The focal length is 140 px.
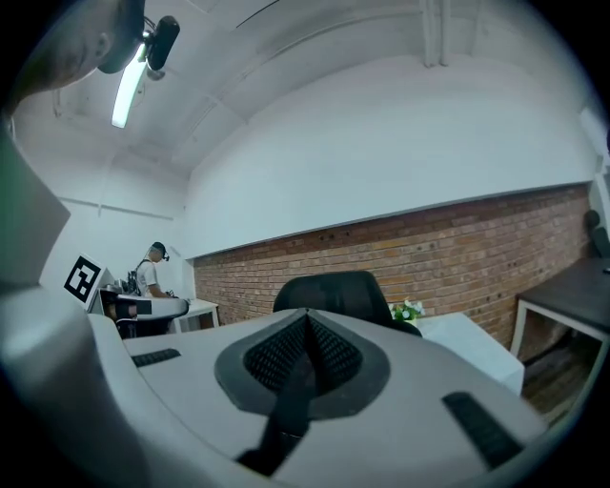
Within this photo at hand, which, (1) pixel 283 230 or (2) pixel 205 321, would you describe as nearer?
(1) pixel 283 230

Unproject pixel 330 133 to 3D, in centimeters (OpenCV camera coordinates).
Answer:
(17.2, -78.9, 90.3)

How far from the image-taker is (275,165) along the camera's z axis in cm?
110.7

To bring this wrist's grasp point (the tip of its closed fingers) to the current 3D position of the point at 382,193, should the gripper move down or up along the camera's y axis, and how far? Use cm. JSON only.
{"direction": "up", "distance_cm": 32.2}

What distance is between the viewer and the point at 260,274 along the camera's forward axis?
1280 mm

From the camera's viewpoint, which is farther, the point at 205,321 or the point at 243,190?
the point at 205,321

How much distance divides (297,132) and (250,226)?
89.6 cm

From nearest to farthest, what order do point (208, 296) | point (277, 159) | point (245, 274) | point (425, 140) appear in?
1. point (425, 140)
2. point (277, 159)
3. point (245, 274)
4. point (208, 296)

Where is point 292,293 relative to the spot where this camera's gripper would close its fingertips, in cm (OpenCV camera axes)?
(-4.0, 11.2, 33.6)

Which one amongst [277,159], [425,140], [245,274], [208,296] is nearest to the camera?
[425,140]

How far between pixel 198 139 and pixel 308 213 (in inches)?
80.51

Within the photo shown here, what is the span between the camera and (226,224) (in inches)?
53.80

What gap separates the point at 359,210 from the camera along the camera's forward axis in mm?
796

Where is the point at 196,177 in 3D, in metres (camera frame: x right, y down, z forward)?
(-1.804, -1.045, 1.907)

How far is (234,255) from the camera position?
58.25 inches

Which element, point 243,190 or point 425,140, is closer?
point 425,140

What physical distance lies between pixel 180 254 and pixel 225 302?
1.230 meters

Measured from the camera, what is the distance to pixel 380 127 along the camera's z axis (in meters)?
0.740

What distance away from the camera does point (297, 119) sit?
1.047 m

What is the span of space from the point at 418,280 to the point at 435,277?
10.2 cm

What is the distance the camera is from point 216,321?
5.087 feet

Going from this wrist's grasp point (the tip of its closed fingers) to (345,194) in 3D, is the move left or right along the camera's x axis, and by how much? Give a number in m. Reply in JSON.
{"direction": "right", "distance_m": 0.243}

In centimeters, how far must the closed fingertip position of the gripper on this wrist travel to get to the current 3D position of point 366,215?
78.2

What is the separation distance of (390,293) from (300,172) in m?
1.015

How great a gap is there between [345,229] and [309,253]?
0.318 m

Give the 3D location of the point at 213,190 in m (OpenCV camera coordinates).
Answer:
(-1.181, -0.646, 1.568)

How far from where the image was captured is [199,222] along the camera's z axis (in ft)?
5.528
